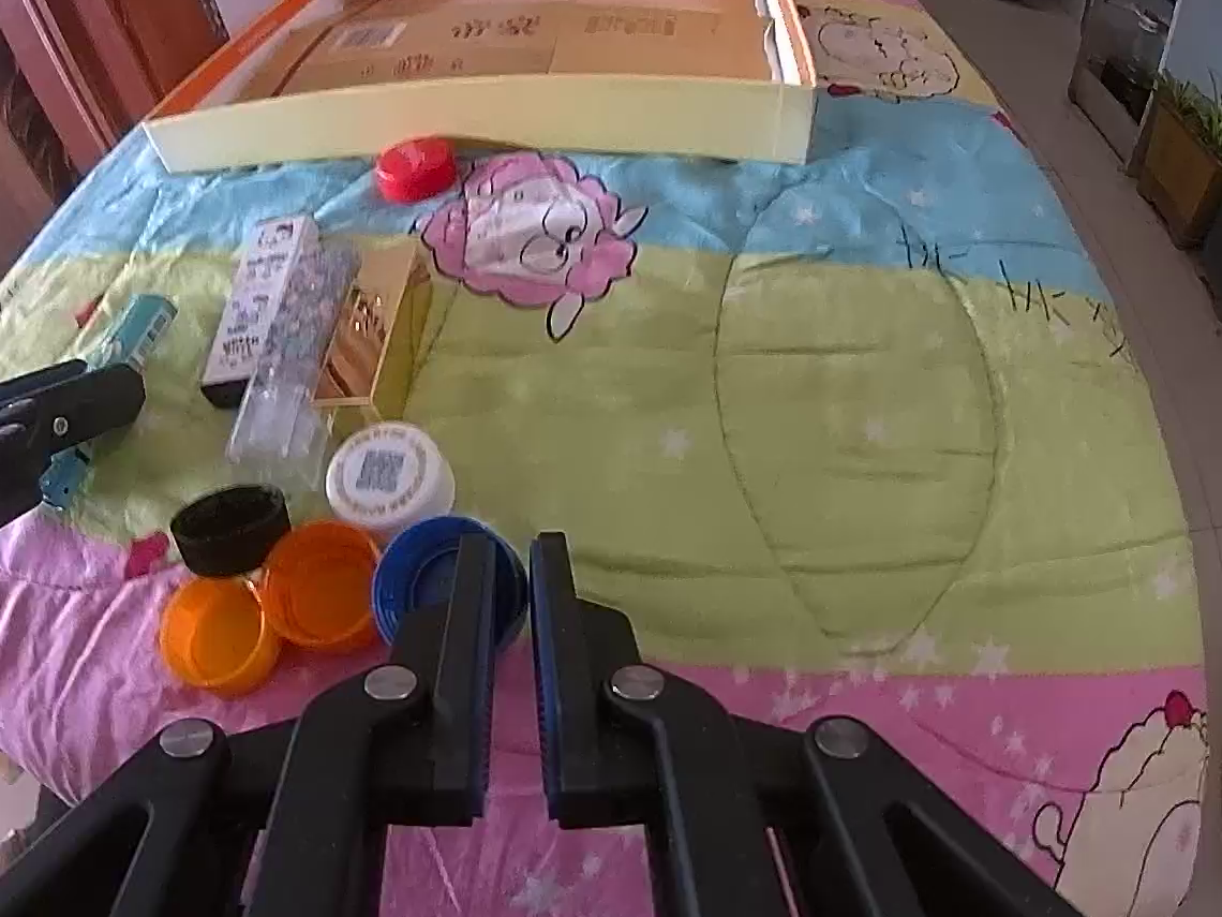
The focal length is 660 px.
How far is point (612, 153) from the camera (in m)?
0.234
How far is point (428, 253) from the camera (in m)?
0.217
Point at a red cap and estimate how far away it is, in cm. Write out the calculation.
Location: (418, 167)
Edge pixels: (376, 175), (455, 165)
Size in the image = sqrt((455 - 376)**2 + (175 - 165)**2) = 80 px
Real size ~ 3.0 cm
Distance from the camera = focal length * real size / size in the image = 660 * 3.0 / 80 = 24.8 cm
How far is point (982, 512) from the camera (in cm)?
13.0
